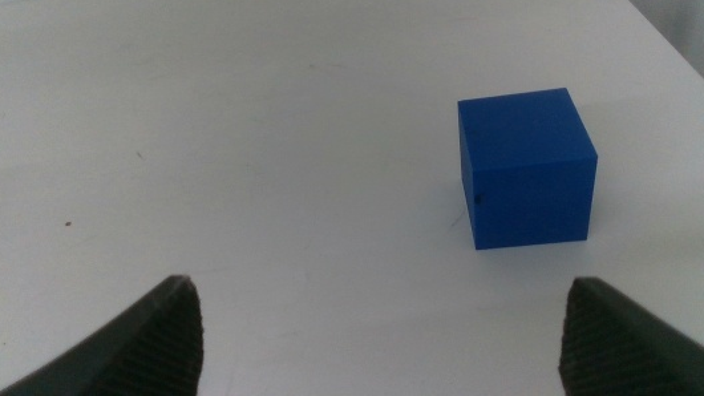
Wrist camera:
Question: I need the distance between the fingertips and the deep-blue cube.
Answer: Looks like 15.4 cm.

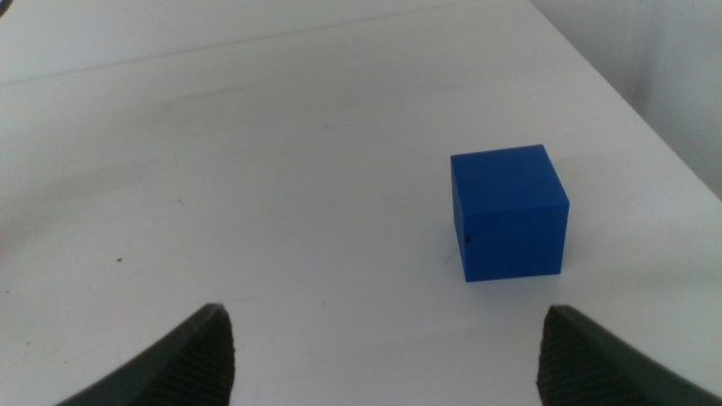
Question: I need the distance between the fingertips and the deep-blue cube.
Answer: Looks like 15.2 cm.

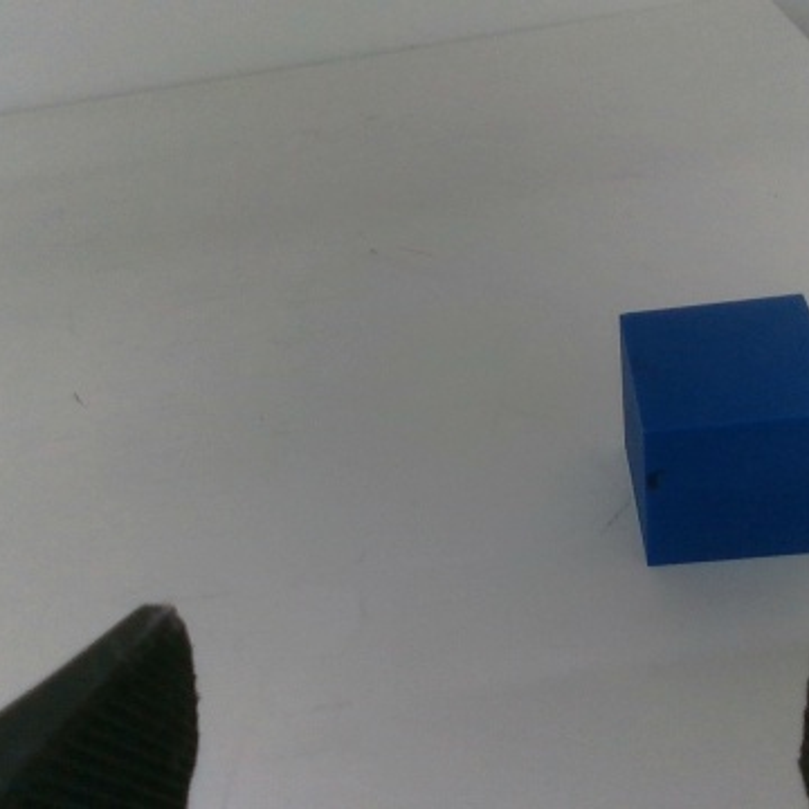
Question: I need the distance between the fingertips and the deep-blue cube.
Answer: Looks like 15.3 cm.

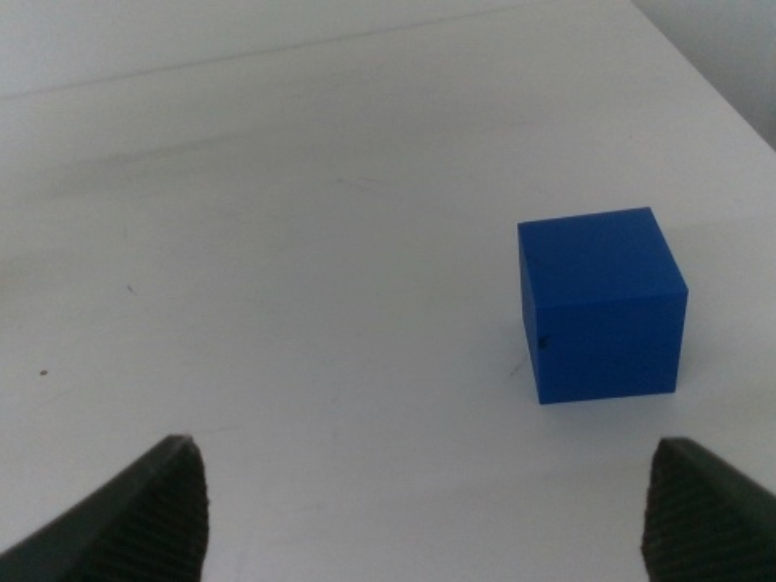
Question: I need the distance between the fingertips and the deep-blue cube.
Answer: Looks like 15.2 cm.

